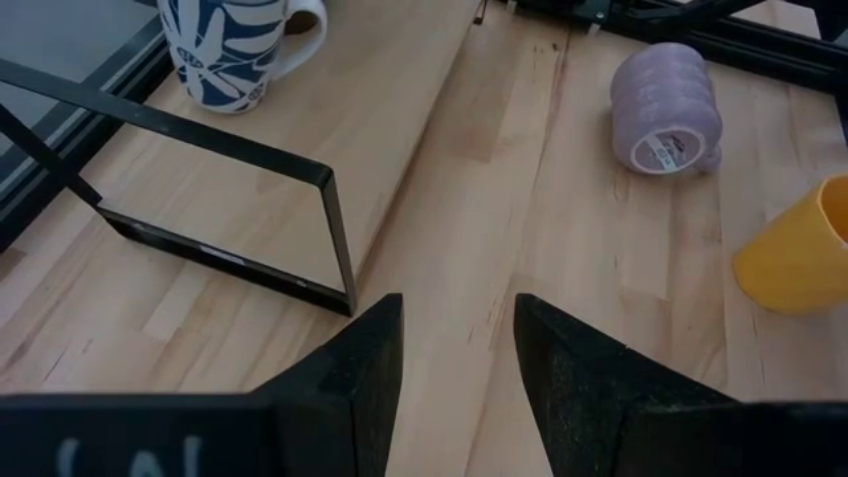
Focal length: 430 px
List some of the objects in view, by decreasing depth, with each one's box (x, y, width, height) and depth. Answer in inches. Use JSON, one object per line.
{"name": "wooden shelf", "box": [86, 0, 391, 288], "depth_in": 14.8}
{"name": "yellow mug", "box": [733, 175, 115, 139], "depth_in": 12.8}
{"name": "blue and white mug", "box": [158, 0, 169, 114], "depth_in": 11.9}

